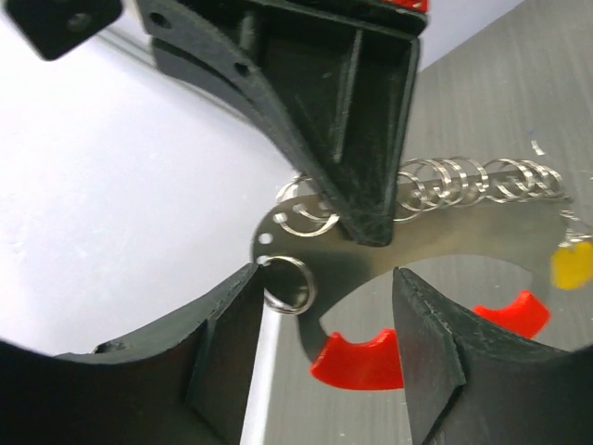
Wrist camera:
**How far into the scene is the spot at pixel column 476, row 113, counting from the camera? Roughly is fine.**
60 centimetres

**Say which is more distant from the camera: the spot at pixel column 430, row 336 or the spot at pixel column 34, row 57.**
The spot at pixel column 34, row 57

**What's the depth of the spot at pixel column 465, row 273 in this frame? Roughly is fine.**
51 centimetres

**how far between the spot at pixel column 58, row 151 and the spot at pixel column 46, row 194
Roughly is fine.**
8 centimetres

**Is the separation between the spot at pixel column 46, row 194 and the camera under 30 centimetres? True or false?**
False

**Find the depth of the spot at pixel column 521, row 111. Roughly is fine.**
53 centimetres

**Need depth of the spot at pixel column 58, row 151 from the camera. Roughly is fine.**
72 centimetres

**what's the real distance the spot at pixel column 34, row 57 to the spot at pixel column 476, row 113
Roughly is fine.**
76 centimetres

